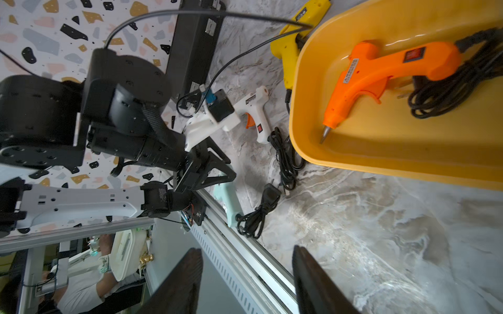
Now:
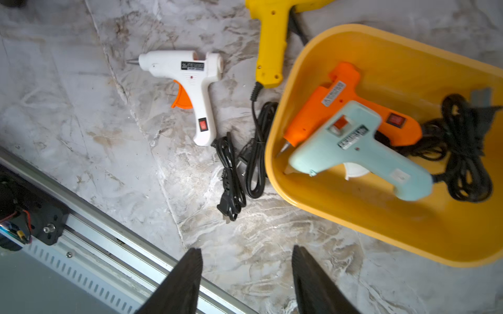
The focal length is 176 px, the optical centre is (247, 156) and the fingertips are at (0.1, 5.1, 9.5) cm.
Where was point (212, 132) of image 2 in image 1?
[266, 131]
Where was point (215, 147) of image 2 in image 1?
[268, 140]
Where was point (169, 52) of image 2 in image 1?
[241, 99]
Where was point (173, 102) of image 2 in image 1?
[246, 125]
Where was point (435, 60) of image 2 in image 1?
out of view
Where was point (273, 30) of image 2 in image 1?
[287, 56]
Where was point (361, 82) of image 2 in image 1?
[380, 47]
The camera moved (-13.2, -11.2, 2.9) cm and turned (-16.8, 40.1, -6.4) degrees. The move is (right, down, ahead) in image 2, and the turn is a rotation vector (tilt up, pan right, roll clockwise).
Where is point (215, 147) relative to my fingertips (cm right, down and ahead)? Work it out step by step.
Same point in image 1: (268, 140)
Lens distortion: small
Without the rotation = (268, 140) rotated by (16.8, -40.1, 6.4) degrees = (133, 69)
Shift in x = 133 - 215 = -82 px
Pixels from centre = 133 - 247 = -114 px
Depth = (focal length * move right - pixels from centre * move ahead) / shift = (176 * (-13.2) - (-114) * 2.9) / (-82) = (-2323.2 - (-330.6)) / (-82) = -1992.6 / (-82) = 24.3 cm
Right of the camera ≈ -4.5 cm
Down from the camera ≈ -1.1 cm
From the fingertips = (right, down, depth) - fingertips = (-4.5, -1.1, 24.3) - (0.1, 5.1, 9.5) = (-4.6, -6.2, 14.8) cm
Between the fingers? no
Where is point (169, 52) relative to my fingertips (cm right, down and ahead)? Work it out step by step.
Same point in image 1: (241, 99)
Lens distortion: small
Without the rotation = (241, 99) rotated by (16.8, -40.1, 6.4) degrees = (85, -15)
Shift in x = 85 - 169 = -84 px
Pixels from centre = 85 - 247 = -162 px
Depth = (focal length * move right - pixels from centre * move ahead) / shift = (176 * (-13.2) - (-162) * 2.9) / (-84) = (-2323.2 - (-469.8)) / (-84) = -1853.4 / (-84) = 22.1 cm
Right of the camera ≈ -9.8 cm
Down from the camera ≈ -12.2 cm
From the fingertips = (right, down, depth) - fingertips = (-9.8, -12.2, 22.1) - (0.1, 5.1, 9.5) = (-9.9, -17.3, 12.6) cm
Between the fingers? no
